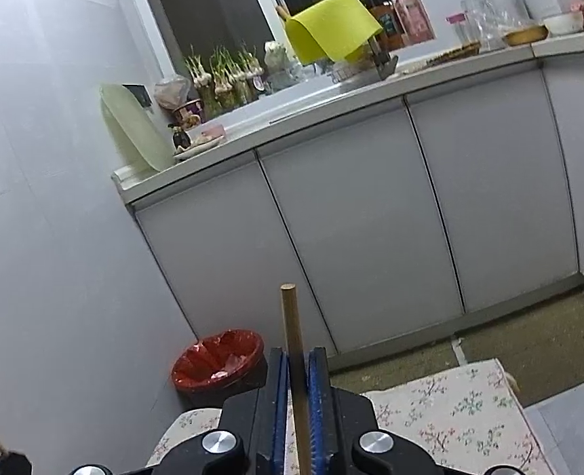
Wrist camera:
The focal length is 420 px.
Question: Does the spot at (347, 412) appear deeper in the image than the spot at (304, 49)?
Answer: no

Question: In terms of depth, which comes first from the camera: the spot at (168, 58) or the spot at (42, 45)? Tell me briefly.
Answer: The nearer one is the spot at (42, 45).

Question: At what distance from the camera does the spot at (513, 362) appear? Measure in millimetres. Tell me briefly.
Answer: Maybe 973 mm.

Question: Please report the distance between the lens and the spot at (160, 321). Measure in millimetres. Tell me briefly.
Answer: Looks like 1088 mm.

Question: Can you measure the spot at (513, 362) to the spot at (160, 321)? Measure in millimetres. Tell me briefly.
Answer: roughly 964 mm

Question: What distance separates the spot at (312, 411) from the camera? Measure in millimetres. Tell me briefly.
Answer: The camera is 90 mm from the spot at (312, 411).

